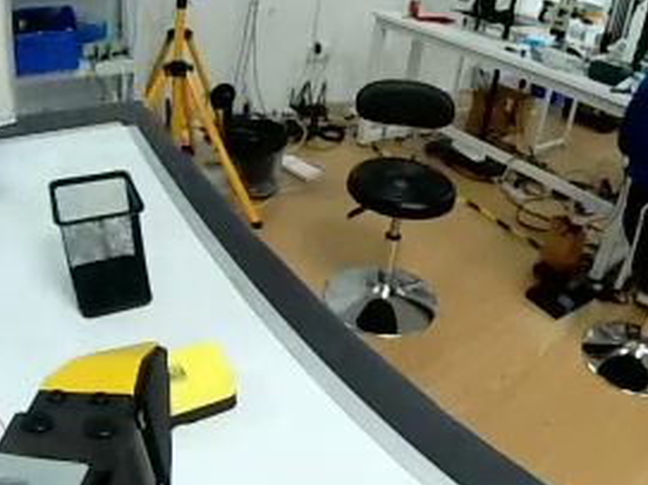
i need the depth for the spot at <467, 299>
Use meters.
1.74 meters.

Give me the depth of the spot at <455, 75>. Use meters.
3.81 meters.

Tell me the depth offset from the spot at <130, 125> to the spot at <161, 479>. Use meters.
-0.67 meters.

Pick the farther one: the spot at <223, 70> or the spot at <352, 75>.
The spot at <352, 75>.

